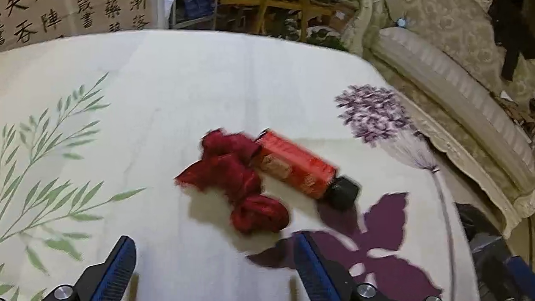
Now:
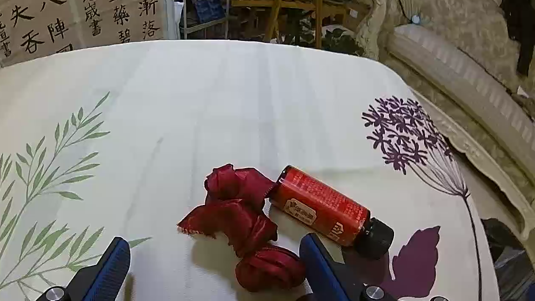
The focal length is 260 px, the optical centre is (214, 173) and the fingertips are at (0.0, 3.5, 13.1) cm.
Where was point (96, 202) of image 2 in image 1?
[98, 161]
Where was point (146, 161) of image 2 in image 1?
[144, 128]
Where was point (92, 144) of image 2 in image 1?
[93, 114]
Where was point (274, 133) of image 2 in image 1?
[258, 109]
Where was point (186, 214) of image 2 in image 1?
[185, 168]
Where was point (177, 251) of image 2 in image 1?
[174, 201]
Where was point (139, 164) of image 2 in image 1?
[137, 130]
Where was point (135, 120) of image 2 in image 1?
[133, 95]
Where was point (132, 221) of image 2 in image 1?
[131, 176]
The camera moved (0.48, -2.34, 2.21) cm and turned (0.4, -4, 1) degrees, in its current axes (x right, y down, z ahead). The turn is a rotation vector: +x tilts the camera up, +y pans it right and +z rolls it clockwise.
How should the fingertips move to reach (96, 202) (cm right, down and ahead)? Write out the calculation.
Same point in image 1: (98, 161)
Lens distortion: too large to triangulate
Depth ~ 14.5 cm
Right of the camera ~ -7.1 cm
Down from the camera ~ 1.8 cm
Offset = (right, down, depth) - fingertips = (-7.1, 1.8, 14.5) - (0.0, 3.5, 13.1) = (-7.1, -1.7, 1.4) cm
Would closing now pinch that exact spot? no
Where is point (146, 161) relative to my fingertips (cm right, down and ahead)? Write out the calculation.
Same point in image 1: (144, 128)
Lens distortion: too large to triangulate
Depth ~ 16.5 cm
Right of the camera = (x - centre x) * depth / focal length = (146 - 214) * 16.5 / 260 = -4.3 cm
Down from the camera = (y - centre y) * depth / focal length = (161 - 173) * 16.5 / 260 = -0.8 cm
Offset = (right, down, depth) - fingertips = (-4.3, -0.8, 16.5) - (0.0, 3.5, 13.1) = (-4.3, -4.3, 3.4) cm
Would closing now pinch that exact spot? no
